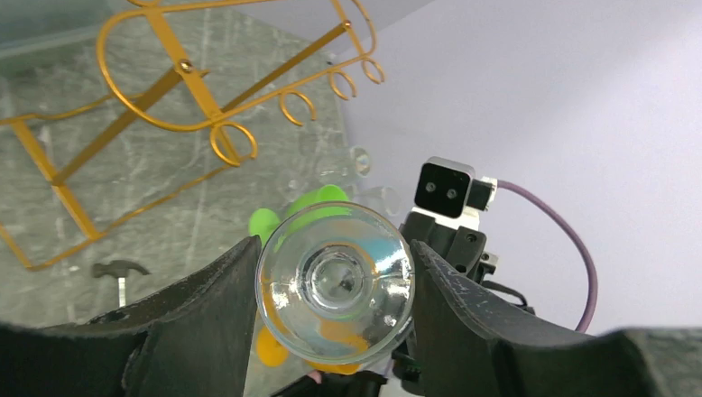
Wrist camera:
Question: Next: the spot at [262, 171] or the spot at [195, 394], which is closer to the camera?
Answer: spot at [195, 394]

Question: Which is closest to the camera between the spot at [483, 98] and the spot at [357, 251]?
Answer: spot at [357, 251]

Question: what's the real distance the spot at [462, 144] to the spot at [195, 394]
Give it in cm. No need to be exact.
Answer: 82

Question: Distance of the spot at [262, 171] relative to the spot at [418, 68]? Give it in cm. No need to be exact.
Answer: 44

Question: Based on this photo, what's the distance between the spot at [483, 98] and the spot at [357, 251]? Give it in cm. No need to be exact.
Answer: 76

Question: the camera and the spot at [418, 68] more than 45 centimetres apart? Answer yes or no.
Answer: yes

